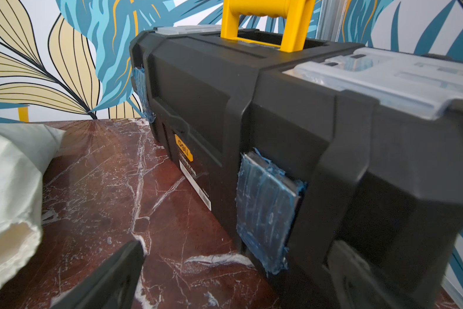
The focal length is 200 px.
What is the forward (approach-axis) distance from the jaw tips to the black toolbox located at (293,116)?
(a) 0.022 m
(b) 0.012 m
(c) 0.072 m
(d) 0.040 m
d
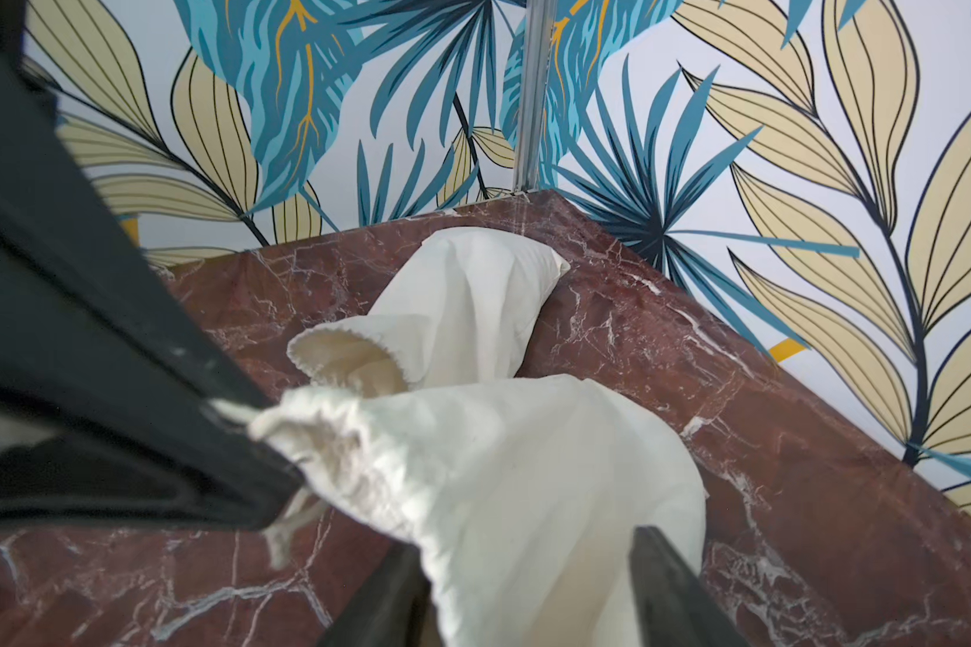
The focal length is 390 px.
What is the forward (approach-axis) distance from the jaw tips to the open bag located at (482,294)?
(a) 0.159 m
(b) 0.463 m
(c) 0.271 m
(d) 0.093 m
c
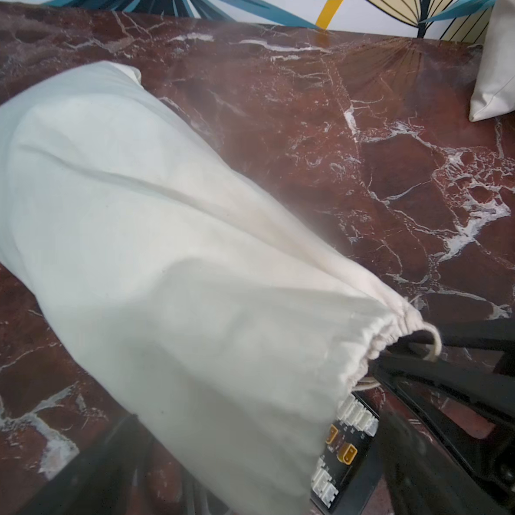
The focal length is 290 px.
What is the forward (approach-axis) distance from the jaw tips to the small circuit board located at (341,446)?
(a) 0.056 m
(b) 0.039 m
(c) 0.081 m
a
